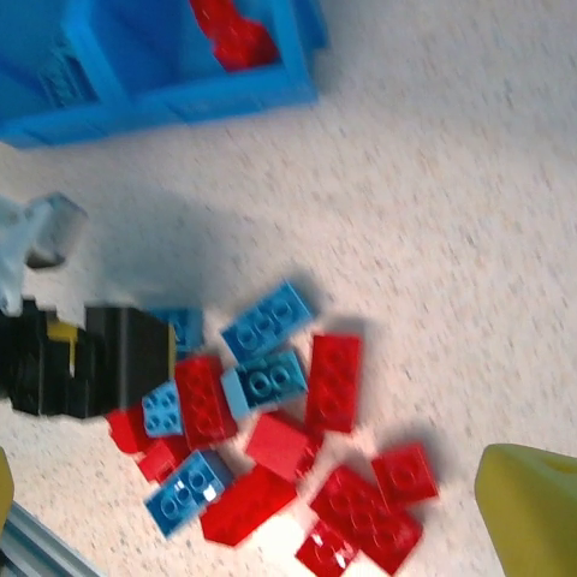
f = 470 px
The remaining forward travel before the fingers are even with the red lego at 335,363 is 19.0 cm.
From the end effector fingertips to the taller red block at 207,420 it is 25.7 cm.
Laterally, the red lego at 335,363 lies away from the gripper tips by 6.4 cm to the right.
